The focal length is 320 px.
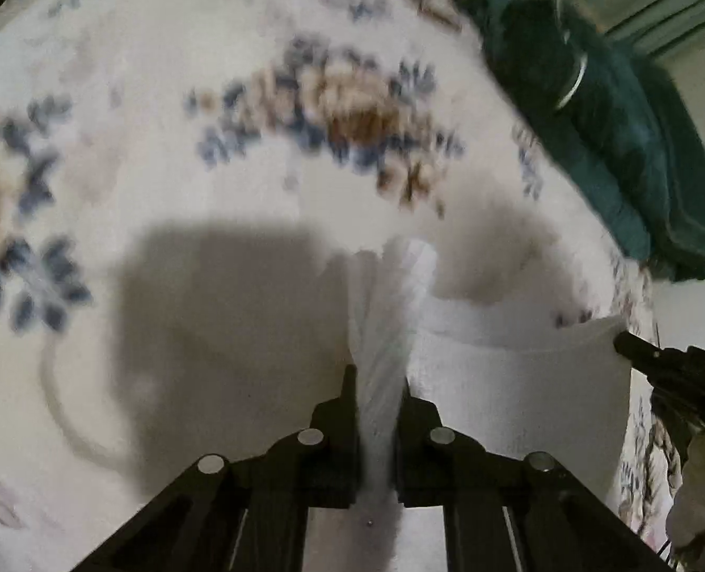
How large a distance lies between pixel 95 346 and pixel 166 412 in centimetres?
4.7

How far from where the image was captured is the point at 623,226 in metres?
0.452

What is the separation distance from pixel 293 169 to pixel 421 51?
0.892 ft

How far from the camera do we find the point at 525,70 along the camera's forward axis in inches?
13.55

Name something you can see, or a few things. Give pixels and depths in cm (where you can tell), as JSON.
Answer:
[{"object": "white garment", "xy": [516, 395]}, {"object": "floral bedspread", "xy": [158, 153], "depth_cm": 15.5}, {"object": "dark green garment", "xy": [622, 142], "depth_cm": 36.0}]

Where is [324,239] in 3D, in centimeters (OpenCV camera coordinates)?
(-1.7, -2.8, 19.5)

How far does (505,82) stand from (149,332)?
1.744 ft

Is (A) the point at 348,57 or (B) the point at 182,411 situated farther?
(A) the point at 348,57

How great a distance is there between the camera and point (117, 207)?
13.5 cm

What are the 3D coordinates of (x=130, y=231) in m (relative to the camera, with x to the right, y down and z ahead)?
(-0.116, -0.029, 0.137)

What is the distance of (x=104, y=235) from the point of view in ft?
0.420

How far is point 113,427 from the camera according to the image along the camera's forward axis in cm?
10.7

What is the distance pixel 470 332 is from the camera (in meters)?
0.215

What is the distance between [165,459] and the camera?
114mm

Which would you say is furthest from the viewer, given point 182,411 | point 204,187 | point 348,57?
point 348,57

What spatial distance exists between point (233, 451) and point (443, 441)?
0.107 meters

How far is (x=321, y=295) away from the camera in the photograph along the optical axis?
0.603 feet

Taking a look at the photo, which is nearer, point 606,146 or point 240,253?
point 240,253
